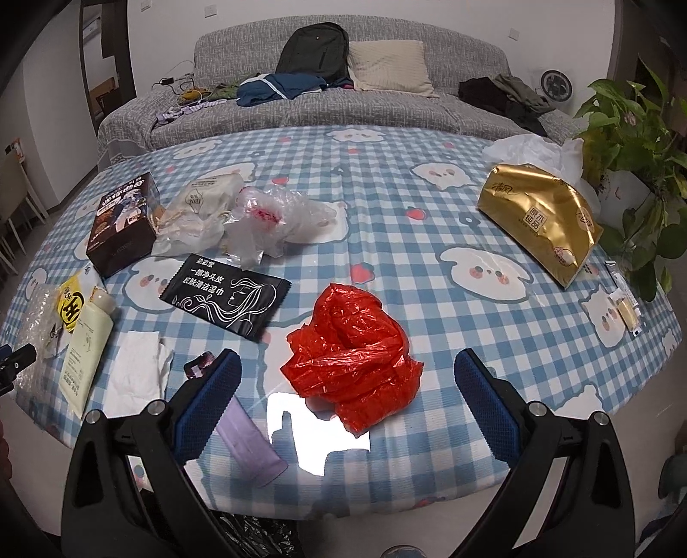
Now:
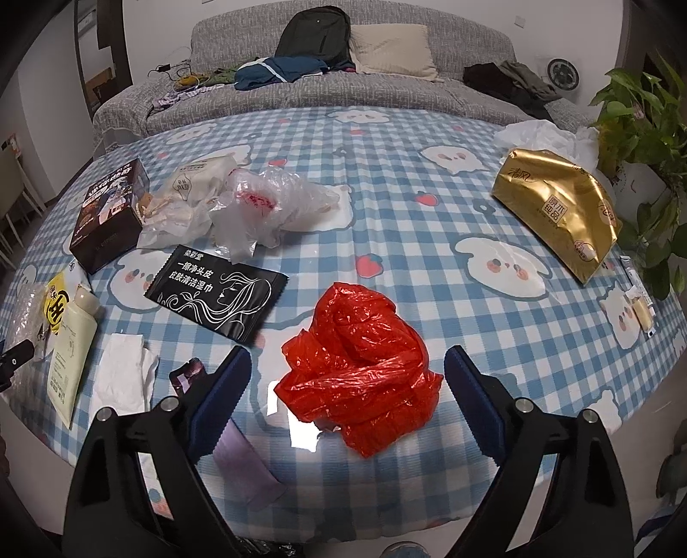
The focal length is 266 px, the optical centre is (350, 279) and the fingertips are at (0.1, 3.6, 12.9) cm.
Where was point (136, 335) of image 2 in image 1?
[152, 332]
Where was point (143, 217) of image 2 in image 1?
[157, 227]
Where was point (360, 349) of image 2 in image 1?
[351, 336]
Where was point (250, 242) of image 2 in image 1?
[258, 252]
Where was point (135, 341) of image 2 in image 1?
[152, 337]
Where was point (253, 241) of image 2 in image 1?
[260, 251]
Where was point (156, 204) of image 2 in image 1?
[169, 216]
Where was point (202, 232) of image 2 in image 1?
[213, 243]
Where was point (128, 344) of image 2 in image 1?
[145, 340]
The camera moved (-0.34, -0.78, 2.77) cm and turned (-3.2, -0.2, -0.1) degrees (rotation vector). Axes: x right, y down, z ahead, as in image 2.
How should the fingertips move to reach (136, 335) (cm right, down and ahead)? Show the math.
Same point in image 1: (152, 332)
Lens distortion: too large to triangulate
Depth by eye ~ 14.5 cm
Right of the camera ~ -15.8 cm
Down from the camera ~ 4.2 cm
Offset = (right, down, depth) - fingertips = (-15.8, 4.2, 14.5) - (0.1, 3.6, 12.9) = (-15.9, 0.6, 1.6) cm
Would the fingertips close on that exact spot? no
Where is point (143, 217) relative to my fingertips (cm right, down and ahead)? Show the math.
Same point in image 1: (157, 227)
Lens distortion: too large to triangulate
Depth by eye ~ 20.5 cm
Right of the camera ~ -21.2 cm
Down from the camera ~ -6.4 cm
Offset = (right, down, depth) - fingertips = (-21.2, -6.4, 20.5) - (0.1, 3.6, 12.9) = (-21.3, -10.0, 7.6) cm
Would the fingertips close on that exact spot? no
